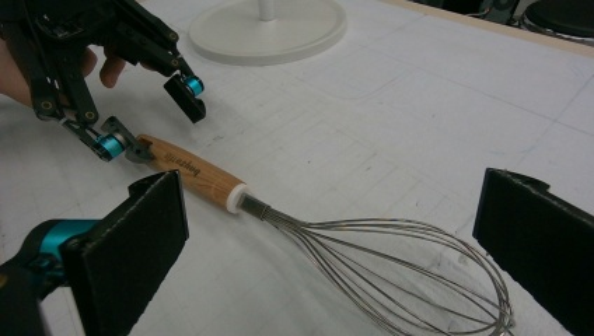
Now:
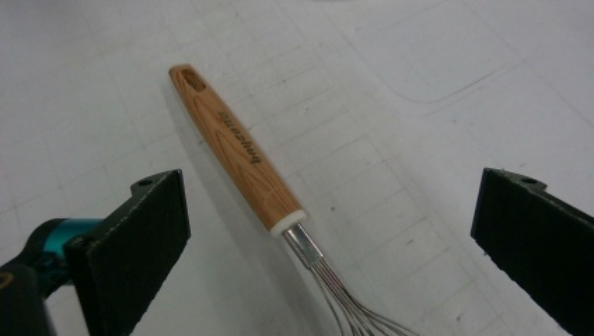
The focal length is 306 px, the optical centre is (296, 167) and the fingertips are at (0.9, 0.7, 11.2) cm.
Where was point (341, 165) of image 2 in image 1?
[309, 138]
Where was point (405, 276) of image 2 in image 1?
[370, 188]
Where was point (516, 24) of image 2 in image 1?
[406, 52]
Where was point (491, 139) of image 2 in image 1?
[408, 107]
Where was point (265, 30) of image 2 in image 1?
[243, 84]
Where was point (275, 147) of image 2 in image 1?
[261, 138]
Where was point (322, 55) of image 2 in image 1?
[284, 88]
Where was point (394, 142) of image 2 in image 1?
[343, 120]
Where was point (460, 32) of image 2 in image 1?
[371, 62]
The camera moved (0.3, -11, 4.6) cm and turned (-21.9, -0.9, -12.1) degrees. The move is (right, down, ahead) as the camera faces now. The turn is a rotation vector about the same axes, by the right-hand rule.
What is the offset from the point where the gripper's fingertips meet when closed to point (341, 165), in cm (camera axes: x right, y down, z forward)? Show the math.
In image 1: (309, 138)
Lens distortion: small
Corrected for the turn = (309, 138) rotated by (21.9, 0.9, 12.1) degrees = (336, 14)
Parallax in y = 14 - 165 = -151 px
Pixels from centre = 14 - 167 = -153 px
Depth = (focal length * move down - pixels from centre * move ahead) / parallax = (306 * (-11) - (-153) * 4.6) / (-151) = (-3366 - (-703.8)) / (-151) = -2662.2 / (-151) = 17.6 cm
Right of the camera = (x - centre x) * depth / focal length = (341 - 296) * 17.6 / 306 = 2.6 cm
Down from the camera = (y - centre y) * depth / focal length = (165 - 167) * 17.6 / 306 = -0.1 cm
Offset = (right, down, depth) - fingertips = (2.6, -0.1, 17.6) - (0.9, 0.7, 11.2) = (1.7, -0.8, 6.4) cm
Between the fingers? no
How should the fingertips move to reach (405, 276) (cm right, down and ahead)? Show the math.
In image 1: (370, 188)
Lens distortion: small
Corrected for the turn = (370, 188) rotated by (21.9, 0.9, 12.1) degrees = (385, 85)
Parallax in y = 85 - 276 = -191 px
Pixels from centre = 85 - 167 = -82 px
Depth = (focal length * move down - pixels from centre * move ahead) / parallax = (306 * (-11) - (-82) * 4.6) / (-191) = (-3366 - (-377.2)) / (-191) = -2988.8 / (-191) = 15.6 cm
Right of the camera = (x - centre x) * depth / focal length = (405 - 296) * 15.6 / 306 = 5.6 cm
Down from the camera = (y - centre y) * depth / focal length = (276 - 167) * 15.6 / 306 = 5.6 cm
Offset = (right, down, depth) - fingertips = (5.6, 5.6, 15.6) - (0.9, 0.7, 11.2) = (4.7, 4.9, 4.4) cm
Between the fingers? no
